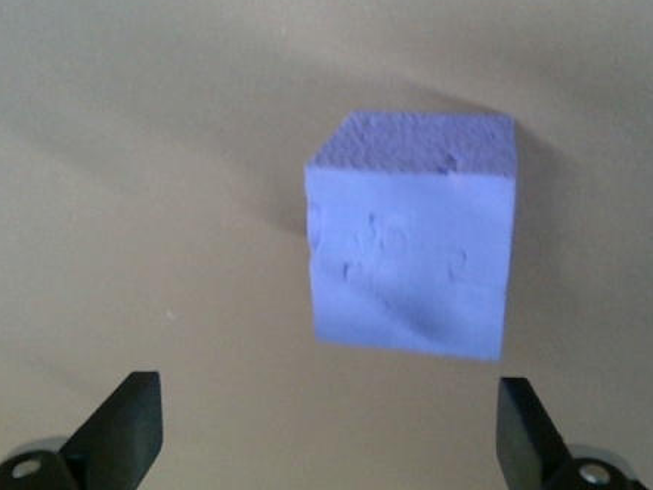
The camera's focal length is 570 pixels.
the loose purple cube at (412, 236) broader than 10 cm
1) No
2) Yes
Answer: 1
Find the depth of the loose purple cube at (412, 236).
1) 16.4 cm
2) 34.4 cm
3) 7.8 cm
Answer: 1
